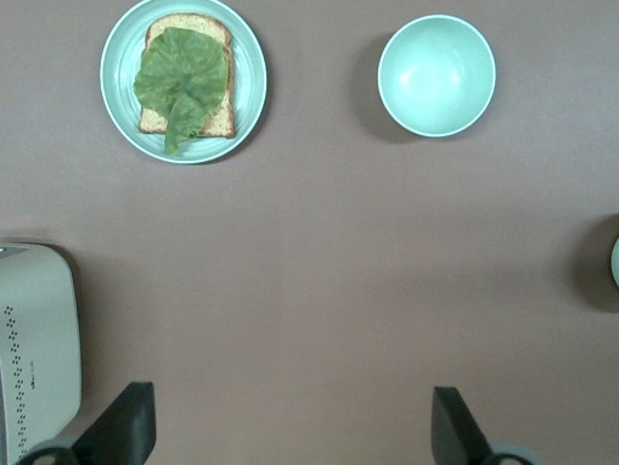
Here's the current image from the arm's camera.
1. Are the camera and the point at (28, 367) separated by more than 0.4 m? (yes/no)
Yes
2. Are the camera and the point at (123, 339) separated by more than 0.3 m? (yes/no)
Yes
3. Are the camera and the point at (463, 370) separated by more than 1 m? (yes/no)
No
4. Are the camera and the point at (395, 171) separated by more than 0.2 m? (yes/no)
Yes
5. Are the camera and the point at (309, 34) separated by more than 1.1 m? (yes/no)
No
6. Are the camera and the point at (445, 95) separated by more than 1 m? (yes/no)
No
